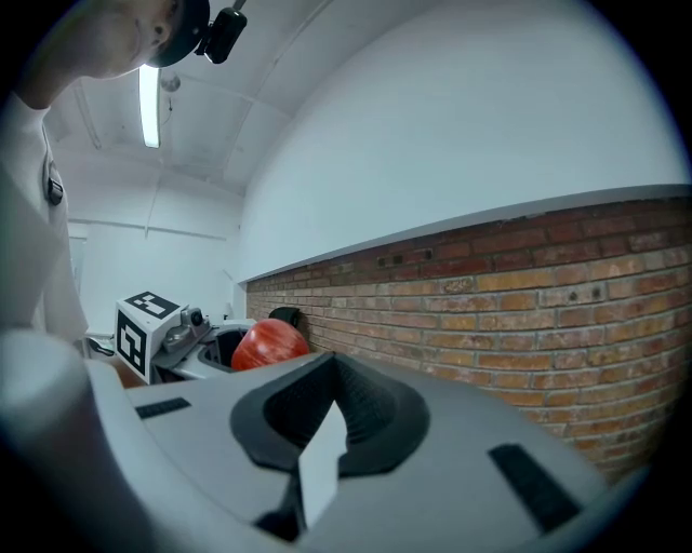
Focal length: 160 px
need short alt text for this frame Fisheye view over a grey gripper toward a shiny red round object beside a brick wall.
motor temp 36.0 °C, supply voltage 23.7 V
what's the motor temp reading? 36.0 °C
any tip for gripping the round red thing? Grip gently around its sides.
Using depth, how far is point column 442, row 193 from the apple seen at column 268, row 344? 0.496 metres.
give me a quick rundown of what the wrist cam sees An indoor room with white upper walls and a brick lower wall on the right, lit by a ceiling strip light. A grey gripper body with black pads fills the foreground, with a round red object just past it. On the left there's a person in a light top and a white block with black-and-white square markers.
